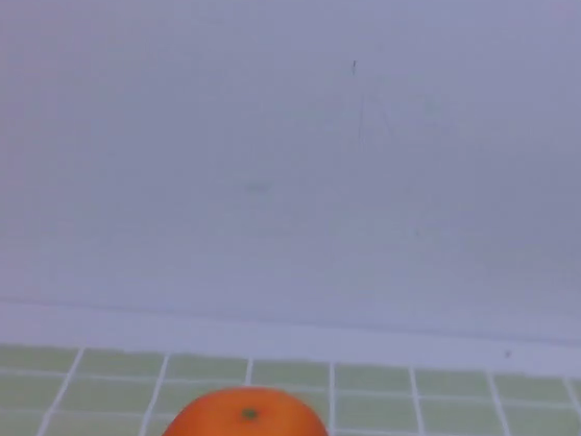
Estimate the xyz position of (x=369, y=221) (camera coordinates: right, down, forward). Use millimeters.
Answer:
(49, 2, 583)

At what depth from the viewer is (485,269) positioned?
1.944 feet

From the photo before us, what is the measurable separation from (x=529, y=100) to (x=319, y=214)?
0.144 metres

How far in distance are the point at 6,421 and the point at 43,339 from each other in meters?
0.087

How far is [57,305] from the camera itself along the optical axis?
0.611 metres

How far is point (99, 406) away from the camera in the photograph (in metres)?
0.509

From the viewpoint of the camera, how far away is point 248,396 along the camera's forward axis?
41.7 cm

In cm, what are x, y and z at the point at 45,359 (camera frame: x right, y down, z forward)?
(-13.9, 8.1, 55.0)

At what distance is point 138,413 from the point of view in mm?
505

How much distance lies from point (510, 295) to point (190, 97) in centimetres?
23.7

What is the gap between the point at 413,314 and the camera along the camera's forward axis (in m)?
0.606

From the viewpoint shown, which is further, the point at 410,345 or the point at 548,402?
the point at 410,345

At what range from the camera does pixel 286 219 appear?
1.919ft

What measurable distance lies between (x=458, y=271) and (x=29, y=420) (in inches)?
10.58

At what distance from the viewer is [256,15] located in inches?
21.26

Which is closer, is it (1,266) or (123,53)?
(123,53)

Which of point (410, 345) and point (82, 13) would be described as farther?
point (410, 345)

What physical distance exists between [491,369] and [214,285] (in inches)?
7.20

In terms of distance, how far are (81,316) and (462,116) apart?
26.5cm

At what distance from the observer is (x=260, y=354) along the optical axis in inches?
22.45

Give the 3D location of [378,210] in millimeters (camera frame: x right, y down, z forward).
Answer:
(54, -5, 580)
